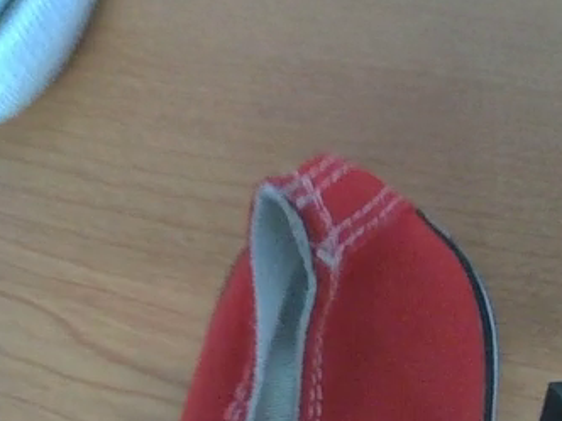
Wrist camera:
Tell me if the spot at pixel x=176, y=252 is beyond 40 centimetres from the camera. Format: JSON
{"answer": false}
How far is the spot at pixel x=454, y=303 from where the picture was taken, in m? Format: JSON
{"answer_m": 0.143}
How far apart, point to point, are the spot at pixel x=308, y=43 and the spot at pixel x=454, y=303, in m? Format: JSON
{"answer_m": 0.087}
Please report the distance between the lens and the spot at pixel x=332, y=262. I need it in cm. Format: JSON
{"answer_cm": 12.0}
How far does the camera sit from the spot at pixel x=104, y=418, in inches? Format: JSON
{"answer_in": 7.1}
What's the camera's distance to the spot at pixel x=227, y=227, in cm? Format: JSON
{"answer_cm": 18.5}
